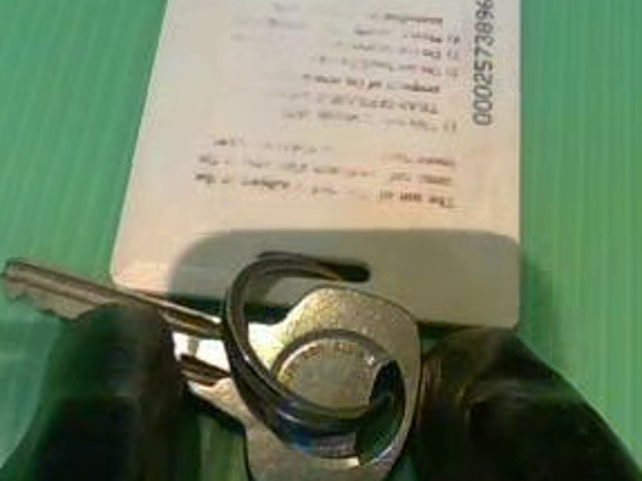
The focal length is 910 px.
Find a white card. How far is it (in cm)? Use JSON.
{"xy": [341, 79], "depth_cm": 12.0}
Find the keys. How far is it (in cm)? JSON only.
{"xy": [309, 392], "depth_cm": 10.1}
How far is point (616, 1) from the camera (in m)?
0.132
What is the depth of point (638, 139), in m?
0.124
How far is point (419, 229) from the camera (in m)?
0.113
